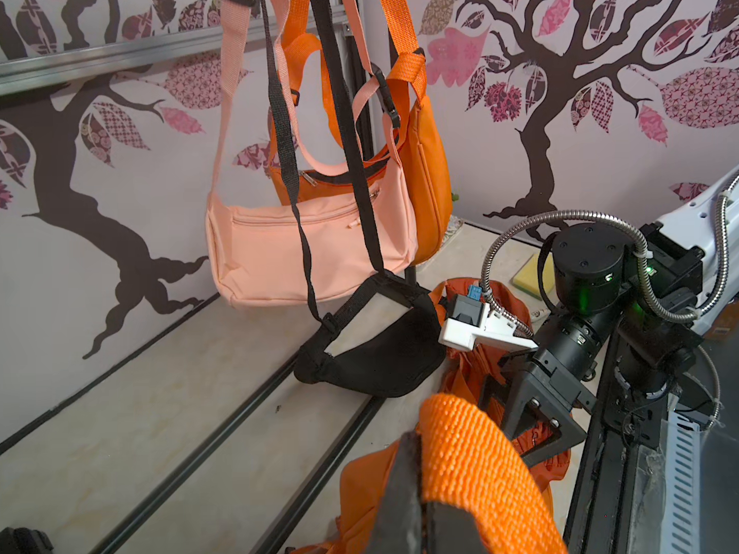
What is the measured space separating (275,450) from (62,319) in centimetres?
40.1

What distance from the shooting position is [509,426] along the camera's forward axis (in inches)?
10.80

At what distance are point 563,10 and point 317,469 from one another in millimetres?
821

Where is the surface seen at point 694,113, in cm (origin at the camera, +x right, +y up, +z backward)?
(57.3, 27.0, -52.0)

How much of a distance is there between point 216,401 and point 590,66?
0.856 m

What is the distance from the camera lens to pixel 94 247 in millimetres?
628

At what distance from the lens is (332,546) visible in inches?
15.98

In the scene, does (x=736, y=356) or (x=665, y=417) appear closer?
(x=665, y=417)

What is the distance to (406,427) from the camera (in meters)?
0.511

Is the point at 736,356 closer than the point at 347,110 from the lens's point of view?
No

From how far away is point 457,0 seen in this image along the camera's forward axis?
672mm

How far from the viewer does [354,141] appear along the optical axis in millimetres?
329

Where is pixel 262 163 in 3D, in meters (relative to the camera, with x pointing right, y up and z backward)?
(-0.238, 0.246, -0.819)

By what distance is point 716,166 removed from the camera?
53.7cm

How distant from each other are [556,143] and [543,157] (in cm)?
3.9

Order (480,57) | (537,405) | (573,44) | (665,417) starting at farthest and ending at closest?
(480,57)
(573,44)
(665,417)
(537,405)

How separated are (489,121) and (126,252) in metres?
0.766

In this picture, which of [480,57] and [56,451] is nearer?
[56,451]

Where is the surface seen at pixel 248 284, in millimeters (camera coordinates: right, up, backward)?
(-130, -7, -407)

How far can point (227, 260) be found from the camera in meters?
0.407

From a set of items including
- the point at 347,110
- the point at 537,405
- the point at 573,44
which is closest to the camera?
the point at 537,405

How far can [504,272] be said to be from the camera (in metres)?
0.720

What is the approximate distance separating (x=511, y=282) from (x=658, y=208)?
1.107 feet
